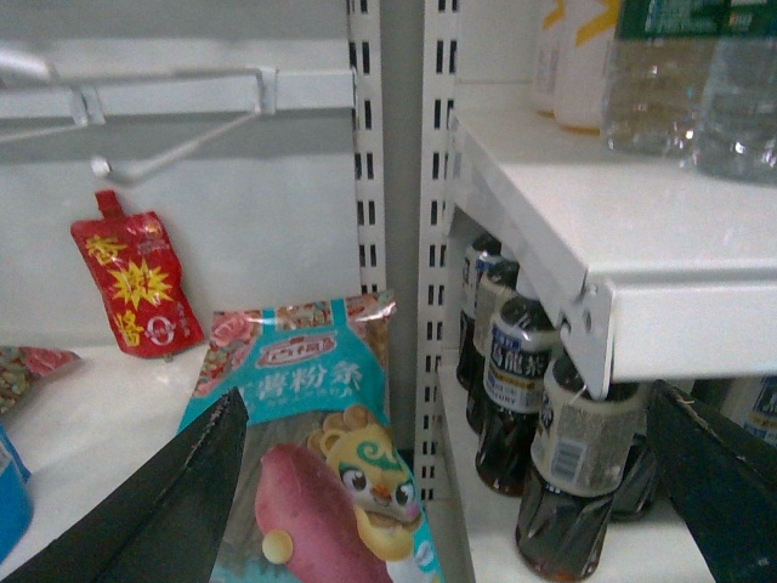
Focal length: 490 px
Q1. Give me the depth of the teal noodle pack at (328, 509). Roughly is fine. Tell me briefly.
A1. Roughly 0.31 meters from the viewpoint.

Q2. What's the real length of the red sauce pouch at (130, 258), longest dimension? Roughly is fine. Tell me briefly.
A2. Best guess, 0.18 meters.

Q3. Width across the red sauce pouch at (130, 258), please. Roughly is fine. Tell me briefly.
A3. The red sauce pouch at (130, 258): about 0.09 meters.

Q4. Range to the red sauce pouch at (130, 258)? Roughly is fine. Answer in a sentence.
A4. The depth is 0.49 meters.

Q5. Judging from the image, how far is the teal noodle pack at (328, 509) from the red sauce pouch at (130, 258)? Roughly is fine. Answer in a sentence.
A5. I get 0.34 meters.

